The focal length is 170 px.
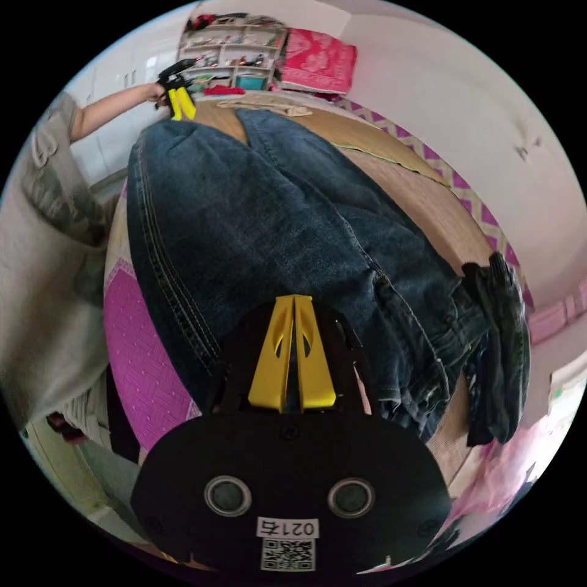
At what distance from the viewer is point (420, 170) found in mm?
788

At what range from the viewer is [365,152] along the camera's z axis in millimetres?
551

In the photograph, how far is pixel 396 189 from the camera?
1.534 feet

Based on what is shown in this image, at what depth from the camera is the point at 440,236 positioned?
0.440 m

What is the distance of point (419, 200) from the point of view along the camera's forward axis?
507 millimetres
